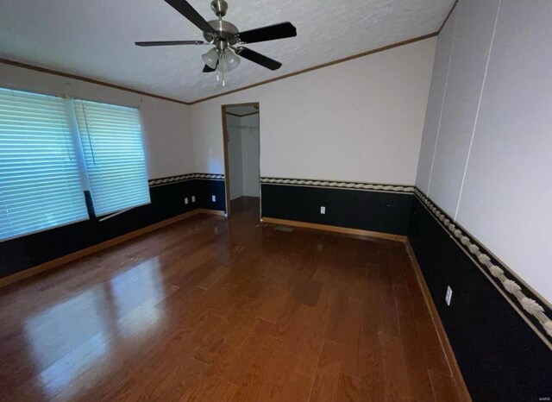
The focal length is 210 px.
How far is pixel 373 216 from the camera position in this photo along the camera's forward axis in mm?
3244

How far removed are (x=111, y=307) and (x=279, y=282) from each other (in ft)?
4.95

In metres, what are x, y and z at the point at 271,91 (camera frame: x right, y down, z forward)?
(-0.08, -1.80, 3.47)

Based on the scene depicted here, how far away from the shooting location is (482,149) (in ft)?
4.12

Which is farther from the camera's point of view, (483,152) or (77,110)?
(77,110)

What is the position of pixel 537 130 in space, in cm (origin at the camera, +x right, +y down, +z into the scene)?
(106, -28, 85)

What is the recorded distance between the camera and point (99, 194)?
9.36 feet

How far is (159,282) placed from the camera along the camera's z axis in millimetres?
2166

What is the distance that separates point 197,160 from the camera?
14.3 ft

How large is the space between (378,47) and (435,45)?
63cm

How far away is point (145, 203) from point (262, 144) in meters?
2.20

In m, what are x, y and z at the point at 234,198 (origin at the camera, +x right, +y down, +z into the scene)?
(-1.10, -0.06, 5.53)

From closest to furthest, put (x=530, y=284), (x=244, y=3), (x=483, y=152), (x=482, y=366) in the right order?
(x=530, y=284)
(x=482, y=366)
(x=483, y=152)
(x=244, y=3)

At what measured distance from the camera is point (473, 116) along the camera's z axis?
4.61 feet

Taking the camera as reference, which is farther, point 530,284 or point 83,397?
point 83,397

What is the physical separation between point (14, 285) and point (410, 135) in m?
4.86

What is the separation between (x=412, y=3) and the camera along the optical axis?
189cm

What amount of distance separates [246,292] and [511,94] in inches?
87.8

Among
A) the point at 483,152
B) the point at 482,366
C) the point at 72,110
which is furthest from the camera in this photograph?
the point at 72,110

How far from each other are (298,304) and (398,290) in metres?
1.01

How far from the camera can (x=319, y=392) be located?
3.85 ft

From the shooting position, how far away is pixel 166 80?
2.88 metres

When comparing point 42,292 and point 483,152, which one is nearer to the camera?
point 483,152
